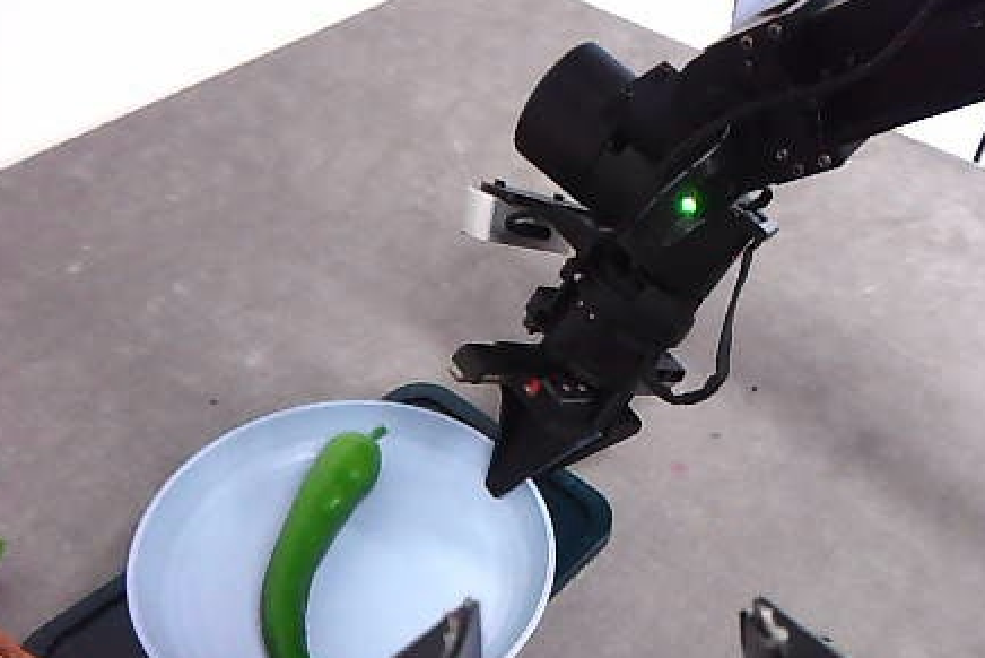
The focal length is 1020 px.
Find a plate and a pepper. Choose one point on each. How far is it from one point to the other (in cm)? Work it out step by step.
Plate: at (430, 541), depth: about 54.9 cm
Pepper: at (340, 478), depth: about 55.5 cm
Offset across the image: about 6.0 cm
Depth offset = 55.5 - 54.9 = 0.6 cm
Total distance = sqrt(offset across the image^2 + depth offset^2) = sqrt(6.0^2 + 0.6^2) = 6.0 cm
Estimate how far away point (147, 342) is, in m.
0.632
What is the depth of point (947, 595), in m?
0.566
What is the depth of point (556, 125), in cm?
42.1
